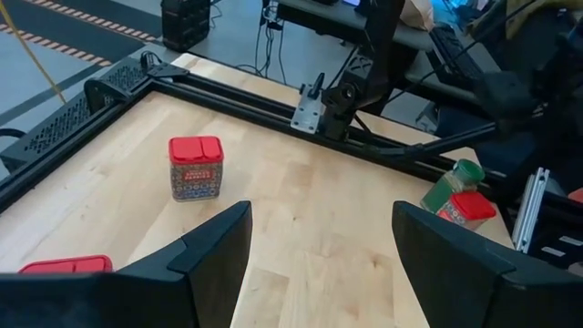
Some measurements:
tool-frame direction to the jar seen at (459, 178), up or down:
Down
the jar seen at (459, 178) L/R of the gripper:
Right
